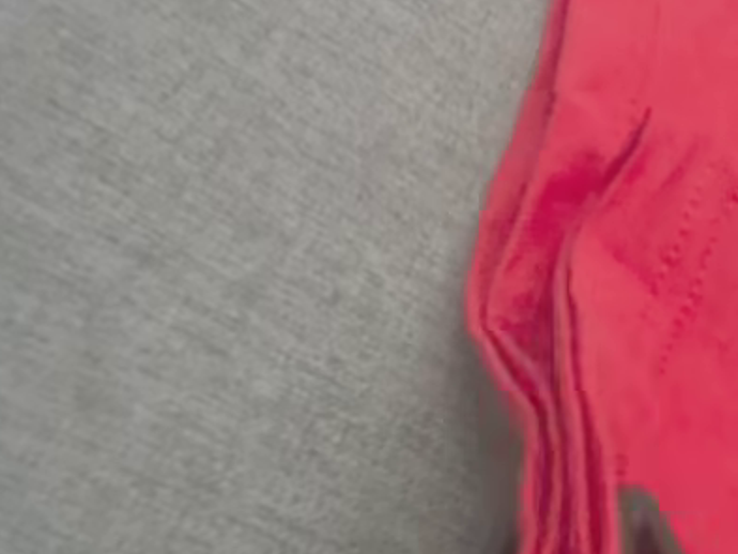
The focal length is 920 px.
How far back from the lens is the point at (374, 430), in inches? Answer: I'd say 4.6 in.
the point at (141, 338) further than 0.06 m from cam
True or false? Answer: true
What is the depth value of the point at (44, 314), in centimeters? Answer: Roughly 11.6 cm from the viewpoint.
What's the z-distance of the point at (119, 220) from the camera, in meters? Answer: Close to 0.124 m.
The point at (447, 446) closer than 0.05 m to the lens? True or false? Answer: false
